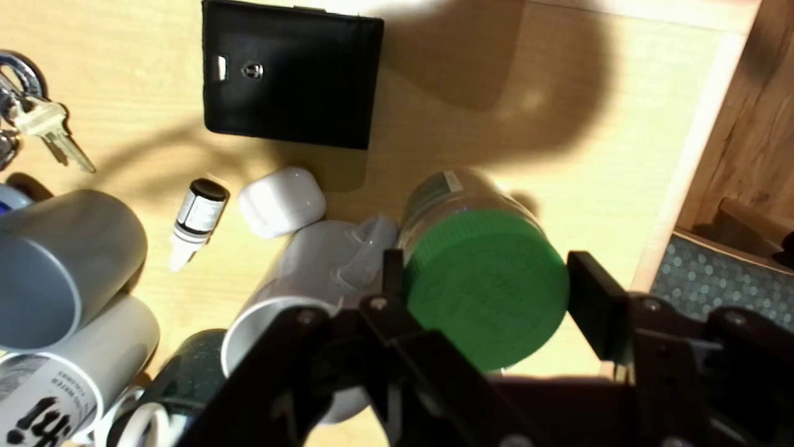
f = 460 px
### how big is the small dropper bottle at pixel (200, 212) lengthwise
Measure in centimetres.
I'd guess 7.8 centimetres.

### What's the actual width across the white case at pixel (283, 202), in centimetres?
Roughly 5.9 centimetres.

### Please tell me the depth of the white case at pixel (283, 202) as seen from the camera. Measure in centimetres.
The white case at pixel (283, 202) sits about 32.4 centimetres away.

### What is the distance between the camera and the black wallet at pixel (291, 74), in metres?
It's roughly 0.284 metres from the lens.

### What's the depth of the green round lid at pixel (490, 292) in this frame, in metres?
It's about 0.151 metres away.

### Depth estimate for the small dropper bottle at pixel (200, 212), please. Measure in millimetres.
It's 318 millimetres away.

